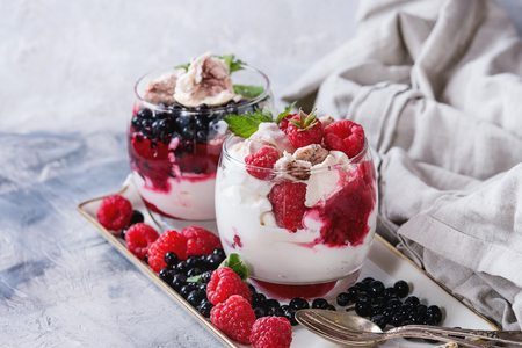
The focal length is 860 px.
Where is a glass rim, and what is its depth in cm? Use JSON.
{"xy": [291, 171], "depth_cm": 43.7}
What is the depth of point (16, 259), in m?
0.551
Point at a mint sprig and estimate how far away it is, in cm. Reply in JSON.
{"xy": [253, 121], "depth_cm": 47.9}
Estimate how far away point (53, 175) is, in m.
0.668
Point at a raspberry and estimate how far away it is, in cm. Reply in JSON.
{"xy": [234, 318], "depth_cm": 44.0}
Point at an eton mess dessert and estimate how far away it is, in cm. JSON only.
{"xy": [297, 197], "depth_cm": 43.7}
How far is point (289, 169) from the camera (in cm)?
43.8
